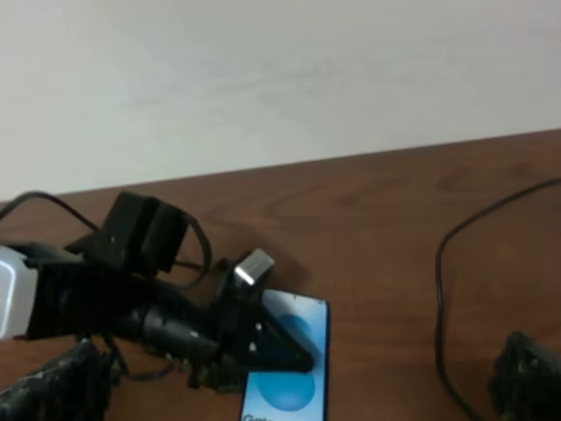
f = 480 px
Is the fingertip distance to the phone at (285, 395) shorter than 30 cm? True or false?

false

